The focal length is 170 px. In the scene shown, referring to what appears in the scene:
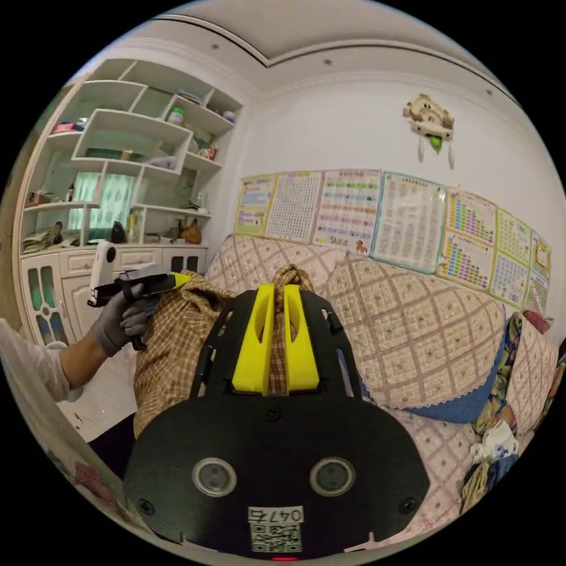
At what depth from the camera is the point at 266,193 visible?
1570 mm

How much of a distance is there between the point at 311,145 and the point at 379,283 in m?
1.43

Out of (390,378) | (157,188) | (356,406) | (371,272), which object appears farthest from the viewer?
(157,188)

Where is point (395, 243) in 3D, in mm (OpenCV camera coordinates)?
(811, -315, 1038)

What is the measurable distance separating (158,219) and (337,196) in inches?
82.74

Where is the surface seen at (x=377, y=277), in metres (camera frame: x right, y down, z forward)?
(0.495, -0.044, 0.818)

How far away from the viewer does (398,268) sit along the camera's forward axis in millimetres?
813

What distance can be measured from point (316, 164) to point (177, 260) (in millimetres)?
1723

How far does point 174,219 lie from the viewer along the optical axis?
184.0 cm

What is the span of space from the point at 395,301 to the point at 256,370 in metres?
0.87

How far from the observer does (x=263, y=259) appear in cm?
116.6

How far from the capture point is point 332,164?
3.889ft

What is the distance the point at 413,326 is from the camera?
64.6 centimetres

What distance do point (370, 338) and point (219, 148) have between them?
255.6cm

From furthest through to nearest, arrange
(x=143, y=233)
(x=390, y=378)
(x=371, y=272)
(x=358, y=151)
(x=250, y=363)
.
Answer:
1. (x=143, y=233)
2. (x=358, y=151)
3. (x=371, y=272)
4. (x=390, y=378)
5. (x=250, y=363)

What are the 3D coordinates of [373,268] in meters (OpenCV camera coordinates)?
(0.499, -0.100, 0.861)

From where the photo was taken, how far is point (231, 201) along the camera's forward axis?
1807 mm

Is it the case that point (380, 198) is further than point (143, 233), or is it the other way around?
point (143, 233)

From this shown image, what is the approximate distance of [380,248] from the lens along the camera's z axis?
43.50 inches

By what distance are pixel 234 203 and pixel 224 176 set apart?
0.36m

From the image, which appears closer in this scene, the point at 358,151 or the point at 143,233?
the point at 358,151

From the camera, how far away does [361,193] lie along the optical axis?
1.11 meters

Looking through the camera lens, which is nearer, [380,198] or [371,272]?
[371,272]
